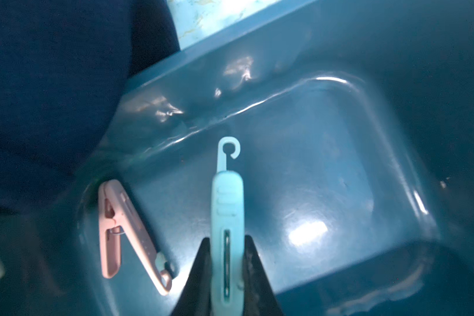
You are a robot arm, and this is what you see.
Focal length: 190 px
Query: The pink clothespin at column 136, row 235 on the left side of the tool?
(A) Yes
(B) No
Result: A
Query: Horizontally speaking, is the blue tub at column 350, row 56 right of the tool tip?
(A) Yes
(B) No
Result: A
Query: Along the gripper's forward direction, how far do the fingertips have left to the pink clothespin at column 136, row 235?
(A) 0.16 m
(B) 0.02 m
(C) 0.04 m
(D) 0.08 m
Result: B
Query: Along the line the hand is pointing, how far ahead of the fingertips does the blue tub at column 350, row 56 lie?
(A) 0.03 m
(B) 0.18 m
(C) 0.06 m
(D) 0.10 m
Result: C
